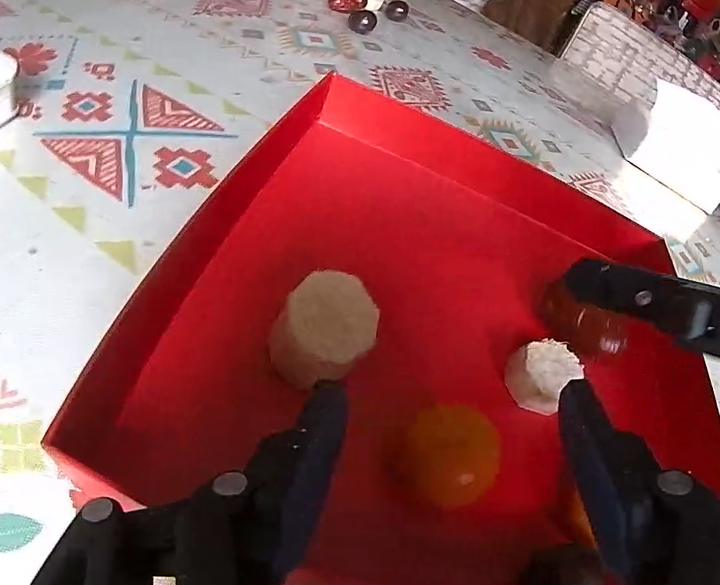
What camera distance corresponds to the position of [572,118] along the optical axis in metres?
0.465

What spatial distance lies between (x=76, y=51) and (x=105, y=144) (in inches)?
4.44

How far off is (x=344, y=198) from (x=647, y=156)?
374 millimetres

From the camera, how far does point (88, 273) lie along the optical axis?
165 millimetres

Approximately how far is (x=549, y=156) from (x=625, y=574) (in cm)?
36.8

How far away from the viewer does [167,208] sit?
0.650 feet

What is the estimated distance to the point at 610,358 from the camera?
0.664 feet

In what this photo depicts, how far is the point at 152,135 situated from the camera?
0.732 feet

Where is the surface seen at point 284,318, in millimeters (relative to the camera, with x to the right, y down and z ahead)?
(-24, 8, 152)

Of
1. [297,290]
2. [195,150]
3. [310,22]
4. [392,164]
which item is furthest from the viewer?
[310,22]

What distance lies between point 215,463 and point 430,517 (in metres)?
0.071

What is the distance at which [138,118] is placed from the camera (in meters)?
0.228

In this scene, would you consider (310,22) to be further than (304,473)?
Yes

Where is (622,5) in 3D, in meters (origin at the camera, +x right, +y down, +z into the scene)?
(1.408, -1.625, 2.019)

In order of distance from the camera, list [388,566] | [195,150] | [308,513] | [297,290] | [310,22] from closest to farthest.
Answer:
[308,513] < [388,566] < [297,290] < [195,150] < [310,22]

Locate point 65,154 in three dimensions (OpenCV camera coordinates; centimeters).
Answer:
(-14.9, -6.3, 19.6)

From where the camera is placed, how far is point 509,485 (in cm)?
16.1

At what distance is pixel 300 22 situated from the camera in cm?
37.9

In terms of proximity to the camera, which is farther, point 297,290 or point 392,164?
point 392,164

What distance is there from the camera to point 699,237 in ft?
1.292

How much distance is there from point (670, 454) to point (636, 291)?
0.103 metres

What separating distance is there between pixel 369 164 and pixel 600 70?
831 millimetres

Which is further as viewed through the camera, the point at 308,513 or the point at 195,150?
the point at 195,150
